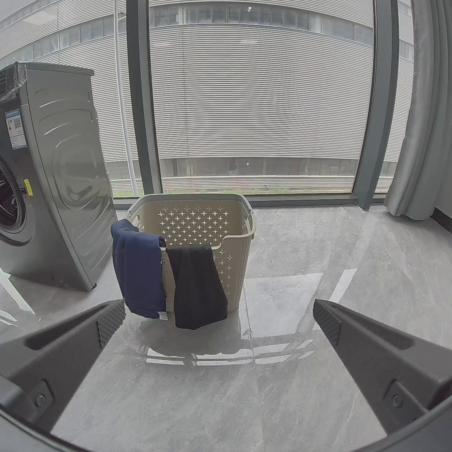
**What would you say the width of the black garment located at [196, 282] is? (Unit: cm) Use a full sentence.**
Measured across, the black garment located at [196, 282] comes to 12.9 centimetres.

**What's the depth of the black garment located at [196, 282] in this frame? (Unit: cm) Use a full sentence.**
Measured from the camera, the black garment located at [196, 282] is 50.6 centimetres away.

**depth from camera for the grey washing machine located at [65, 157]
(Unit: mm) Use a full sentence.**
The grey washing machine located at [65, 157] appears at a camera distance of 586 millimetres.

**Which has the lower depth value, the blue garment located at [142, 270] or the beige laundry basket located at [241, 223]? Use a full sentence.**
When the blue garment located at [142, 270] and the beige laundry basket located at [241, 223] are compared by distance to the camera, the closer is the blue garment.

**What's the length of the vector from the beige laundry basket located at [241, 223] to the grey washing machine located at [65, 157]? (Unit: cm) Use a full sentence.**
The straight-line distance between the beige laundry basket located at [241, 223] and the grey washing machine located at [65, 157] is 65.6 centimetres.

